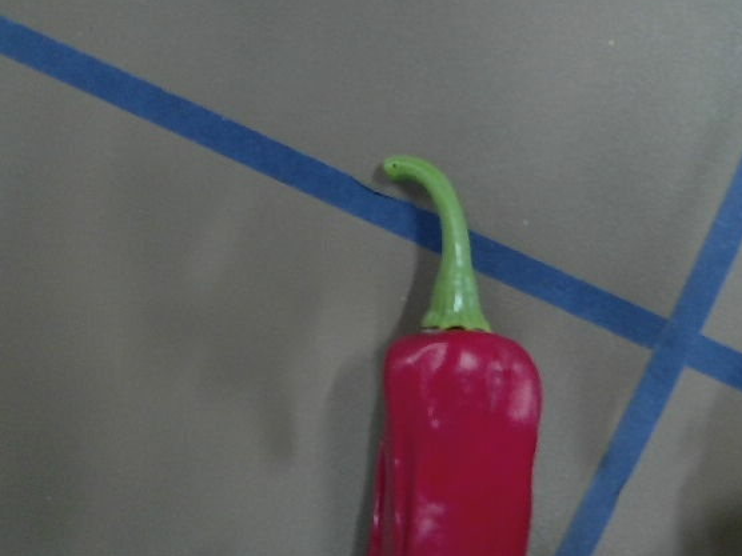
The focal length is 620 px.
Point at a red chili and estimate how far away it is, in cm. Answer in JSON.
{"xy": [461, 384], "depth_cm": 15.1}
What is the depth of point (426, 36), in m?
0.173
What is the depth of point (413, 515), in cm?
15.0
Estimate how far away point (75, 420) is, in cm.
18.5
